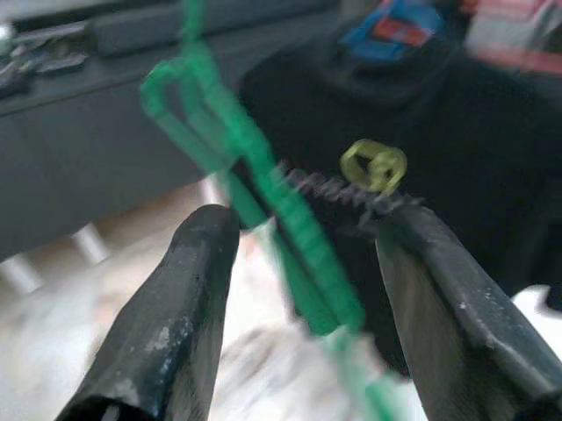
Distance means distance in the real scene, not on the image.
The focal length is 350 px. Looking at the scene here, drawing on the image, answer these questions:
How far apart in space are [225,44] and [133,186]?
1.387 ft

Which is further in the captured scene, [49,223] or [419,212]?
[49,223]

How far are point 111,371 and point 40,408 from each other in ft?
3.163

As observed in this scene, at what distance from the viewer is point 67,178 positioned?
0.826 m

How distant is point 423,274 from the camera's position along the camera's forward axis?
7.2 cm

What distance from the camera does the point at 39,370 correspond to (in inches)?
33.34

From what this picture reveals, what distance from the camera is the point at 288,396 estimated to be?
2.540 ft

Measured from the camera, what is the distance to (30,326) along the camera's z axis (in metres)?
0.933

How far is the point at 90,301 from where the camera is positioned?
3.197 ft

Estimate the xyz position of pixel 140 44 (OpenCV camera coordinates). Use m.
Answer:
(-0.346, -0.419, 0.858)

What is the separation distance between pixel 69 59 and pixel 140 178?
31.0cm

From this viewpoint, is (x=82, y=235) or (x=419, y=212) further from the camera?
(x=82, y=235)

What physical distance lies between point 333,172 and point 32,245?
33.17 inches

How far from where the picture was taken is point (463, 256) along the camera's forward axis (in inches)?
2.79

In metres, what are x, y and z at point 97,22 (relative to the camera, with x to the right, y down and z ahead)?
(-0.434, -0.455, 0.823)

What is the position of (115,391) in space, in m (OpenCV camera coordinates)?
(-0.035, 0.038, 0.074)

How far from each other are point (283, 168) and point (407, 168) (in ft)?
0.442

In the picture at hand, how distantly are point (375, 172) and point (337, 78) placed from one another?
10.1cm

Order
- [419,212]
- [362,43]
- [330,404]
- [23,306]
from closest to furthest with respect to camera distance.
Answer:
[419,212], [362,43], [330,404], [23,306]

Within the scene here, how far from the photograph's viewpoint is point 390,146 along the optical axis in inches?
13.11

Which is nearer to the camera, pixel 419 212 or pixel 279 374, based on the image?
pixel 419 212

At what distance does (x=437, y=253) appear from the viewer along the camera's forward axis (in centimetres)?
7.3

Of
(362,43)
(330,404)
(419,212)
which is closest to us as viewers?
(419,212)
